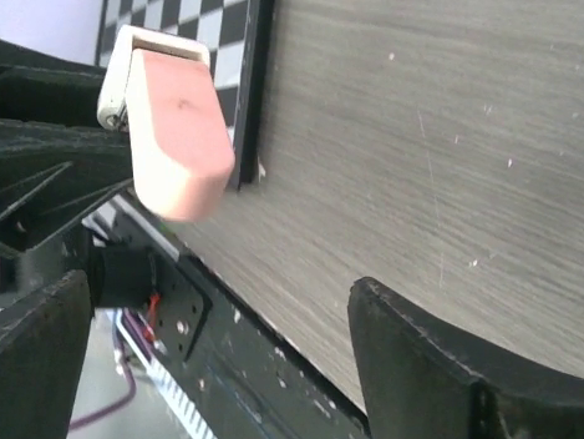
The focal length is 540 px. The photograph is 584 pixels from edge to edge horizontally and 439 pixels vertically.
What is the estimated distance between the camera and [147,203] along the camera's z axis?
128 mm

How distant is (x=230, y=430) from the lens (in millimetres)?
427

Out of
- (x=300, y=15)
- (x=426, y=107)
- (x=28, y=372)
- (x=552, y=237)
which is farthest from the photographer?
(x=300, y=15)

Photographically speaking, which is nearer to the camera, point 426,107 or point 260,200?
point 426,107

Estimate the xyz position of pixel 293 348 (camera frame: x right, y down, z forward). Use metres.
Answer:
(0.000, 0.096, 0.403)

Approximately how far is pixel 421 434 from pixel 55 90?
177 millimetres

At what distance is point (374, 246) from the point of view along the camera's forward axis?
1.158 ft

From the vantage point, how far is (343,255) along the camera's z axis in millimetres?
370

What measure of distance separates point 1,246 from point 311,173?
0.779 ft

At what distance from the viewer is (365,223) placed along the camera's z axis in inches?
14.17

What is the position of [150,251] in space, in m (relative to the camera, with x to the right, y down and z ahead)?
(-0.143, 0.032, 0.527)

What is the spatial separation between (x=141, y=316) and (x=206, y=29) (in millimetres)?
286

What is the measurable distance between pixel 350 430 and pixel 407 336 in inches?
10.64

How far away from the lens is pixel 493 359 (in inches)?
3.62

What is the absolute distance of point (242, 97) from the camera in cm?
43.0

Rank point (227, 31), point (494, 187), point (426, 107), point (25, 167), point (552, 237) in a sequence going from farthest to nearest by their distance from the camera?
point (227, 31), point (426, 107), point (494, 187), point (552, 237), point (25, 167)

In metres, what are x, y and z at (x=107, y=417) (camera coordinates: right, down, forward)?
(-0.205, 0.220, 0.576)

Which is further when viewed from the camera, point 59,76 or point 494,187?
point 494,187

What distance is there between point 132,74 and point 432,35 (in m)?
0.239

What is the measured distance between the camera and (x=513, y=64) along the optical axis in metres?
0.301

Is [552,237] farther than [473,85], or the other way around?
[473,85]

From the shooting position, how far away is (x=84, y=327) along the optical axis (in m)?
0.139
